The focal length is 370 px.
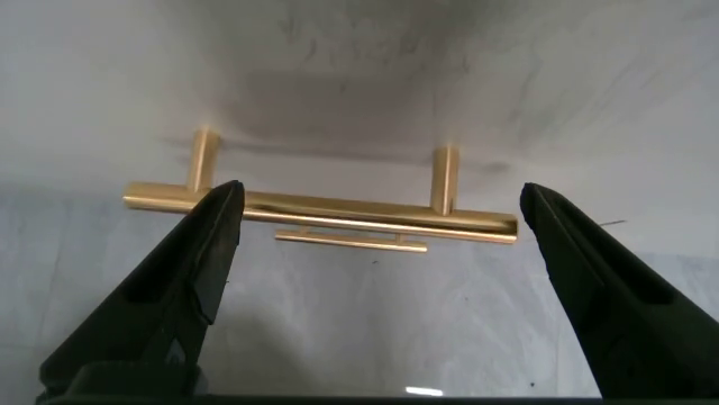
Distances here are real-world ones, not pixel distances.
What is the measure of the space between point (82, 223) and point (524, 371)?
709mm

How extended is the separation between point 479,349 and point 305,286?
0.885ft

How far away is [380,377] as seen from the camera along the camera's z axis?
52.8 cm

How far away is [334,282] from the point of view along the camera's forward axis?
0.557 meters

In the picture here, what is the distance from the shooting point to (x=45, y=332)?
567mm

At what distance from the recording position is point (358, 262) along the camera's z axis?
55.8 cm

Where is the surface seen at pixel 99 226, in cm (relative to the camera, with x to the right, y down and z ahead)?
(-41.2, 3.8, 58.2)

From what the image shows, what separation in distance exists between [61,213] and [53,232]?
0.108 feet

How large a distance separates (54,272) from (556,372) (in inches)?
30.60

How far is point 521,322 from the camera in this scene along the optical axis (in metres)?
0.530

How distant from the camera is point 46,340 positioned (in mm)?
565

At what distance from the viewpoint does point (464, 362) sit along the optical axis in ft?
1.721

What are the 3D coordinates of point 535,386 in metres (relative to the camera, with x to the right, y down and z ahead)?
(0.249, 0.258, 0.513)

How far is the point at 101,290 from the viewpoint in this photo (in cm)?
57.4

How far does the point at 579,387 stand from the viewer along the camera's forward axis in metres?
0.509

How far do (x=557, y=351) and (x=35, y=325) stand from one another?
0.789 meters

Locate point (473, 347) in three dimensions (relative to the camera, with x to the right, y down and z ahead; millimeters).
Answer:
(167, 208, 528)

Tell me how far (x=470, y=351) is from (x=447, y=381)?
0.053 metres
